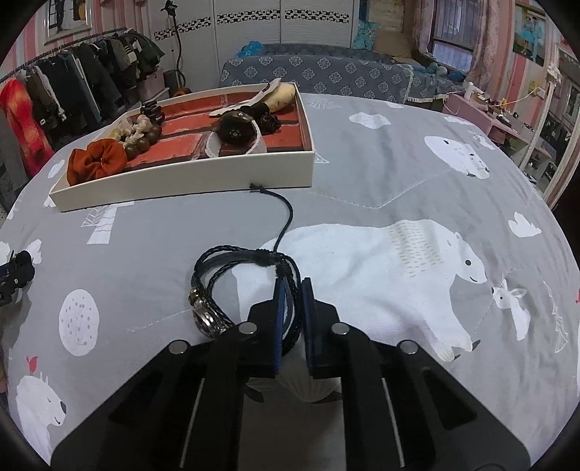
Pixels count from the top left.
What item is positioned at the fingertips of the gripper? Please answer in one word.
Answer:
Cord
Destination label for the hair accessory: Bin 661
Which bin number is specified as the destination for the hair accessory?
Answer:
Bin 661
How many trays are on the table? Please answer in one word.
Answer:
One
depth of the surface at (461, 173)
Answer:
Close to 201 mm.
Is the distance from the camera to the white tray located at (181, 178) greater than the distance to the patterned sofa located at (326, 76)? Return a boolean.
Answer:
False
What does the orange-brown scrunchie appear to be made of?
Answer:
Soft, gathered fabric
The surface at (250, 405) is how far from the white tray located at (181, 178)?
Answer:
They're about 171 mm apart.
